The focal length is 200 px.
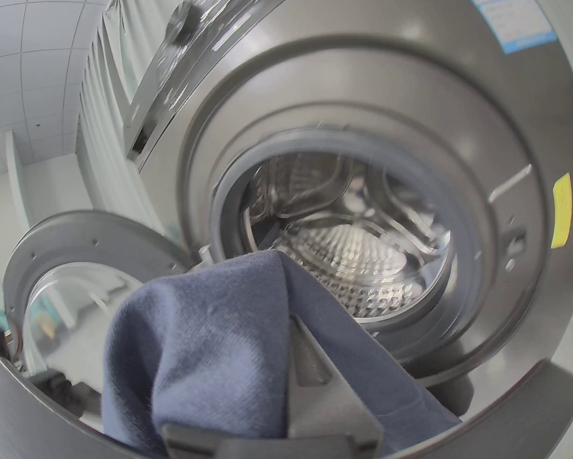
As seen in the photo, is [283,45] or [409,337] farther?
[409,337]

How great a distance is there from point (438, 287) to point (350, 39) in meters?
0.281

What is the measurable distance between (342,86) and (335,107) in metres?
0.018

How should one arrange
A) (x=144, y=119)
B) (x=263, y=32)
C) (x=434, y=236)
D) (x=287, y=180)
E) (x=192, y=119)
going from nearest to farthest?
(x=263, y=32), (x=192, y=119), (x=144, y=119), (x=434, y=236), (x=287, y=180)

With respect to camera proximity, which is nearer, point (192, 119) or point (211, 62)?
point (211, 62)

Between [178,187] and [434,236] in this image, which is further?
[434,236]

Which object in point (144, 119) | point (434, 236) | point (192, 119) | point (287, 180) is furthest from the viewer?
point (287, 180)

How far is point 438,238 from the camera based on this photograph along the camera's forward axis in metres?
0.394

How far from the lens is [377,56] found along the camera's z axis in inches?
4.06

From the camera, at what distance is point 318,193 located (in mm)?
492

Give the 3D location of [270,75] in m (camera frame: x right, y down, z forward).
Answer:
(-0.012, -0.137, 0.145)

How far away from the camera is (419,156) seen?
0.409ft

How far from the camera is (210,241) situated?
29.8 centimetres

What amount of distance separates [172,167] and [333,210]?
0.373 meters

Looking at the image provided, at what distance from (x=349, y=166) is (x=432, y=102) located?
1.061ft

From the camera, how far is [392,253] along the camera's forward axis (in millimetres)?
466

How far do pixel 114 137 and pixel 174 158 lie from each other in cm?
158.5

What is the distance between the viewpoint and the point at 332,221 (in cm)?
51.0

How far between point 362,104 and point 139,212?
1.696m

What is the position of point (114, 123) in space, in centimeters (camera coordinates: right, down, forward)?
(-129.1, -77.1, 102.9)

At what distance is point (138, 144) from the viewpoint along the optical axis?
10.92 inches

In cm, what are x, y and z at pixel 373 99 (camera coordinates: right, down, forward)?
(6.7, -9.4, 12.3)

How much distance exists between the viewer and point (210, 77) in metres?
0.161
